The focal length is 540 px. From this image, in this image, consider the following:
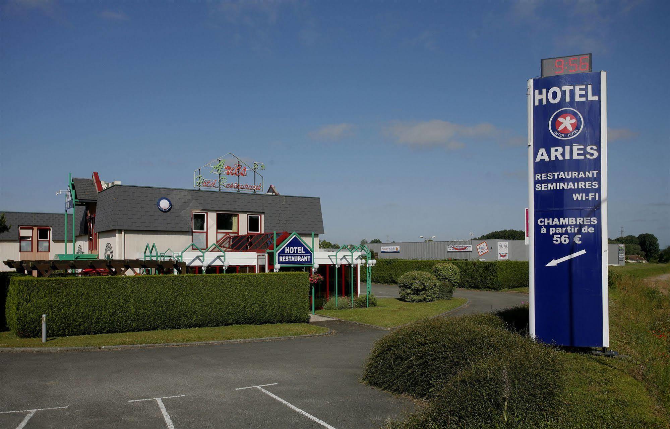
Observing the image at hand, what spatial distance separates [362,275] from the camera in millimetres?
52562

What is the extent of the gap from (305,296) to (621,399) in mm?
14876

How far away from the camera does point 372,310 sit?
26516 mm

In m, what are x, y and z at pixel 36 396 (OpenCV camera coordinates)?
(-5.62, 3.43, 10.10)

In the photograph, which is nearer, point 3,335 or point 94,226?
point 3,335

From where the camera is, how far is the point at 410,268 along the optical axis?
164 ft

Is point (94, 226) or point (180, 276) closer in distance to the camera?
point (180, 276)

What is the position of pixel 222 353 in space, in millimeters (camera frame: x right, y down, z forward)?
(-3222, 3974, 15344)

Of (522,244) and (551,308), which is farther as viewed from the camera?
(522,244)

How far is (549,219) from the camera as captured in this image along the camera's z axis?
1281 cm

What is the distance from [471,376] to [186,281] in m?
13.9

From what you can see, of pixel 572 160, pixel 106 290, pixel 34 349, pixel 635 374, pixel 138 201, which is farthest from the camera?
pixel 138 201

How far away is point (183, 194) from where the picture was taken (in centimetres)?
3012

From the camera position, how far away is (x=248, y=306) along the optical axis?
20906 mm

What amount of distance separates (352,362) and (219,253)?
478 inches

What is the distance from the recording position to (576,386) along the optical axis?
30.6 feet

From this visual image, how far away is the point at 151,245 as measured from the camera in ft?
96.0

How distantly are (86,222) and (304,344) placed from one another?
2375 cm

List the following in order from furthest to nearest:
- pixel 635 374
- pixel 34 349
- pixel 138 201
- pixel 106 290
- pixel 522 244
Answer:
pixel 522 244 → pixel 138 201 → pixel 106 290 → pixel 34 349 → pixel 635 374

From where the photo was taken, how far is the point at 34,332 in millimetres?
17078

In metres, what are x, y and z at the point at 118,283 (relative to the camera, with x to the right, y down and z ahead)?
(-7.47, 2.39, 18.47)

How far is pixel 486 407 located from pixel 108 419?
595 cm

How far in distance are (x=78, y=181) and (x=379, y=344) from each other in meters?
26.5
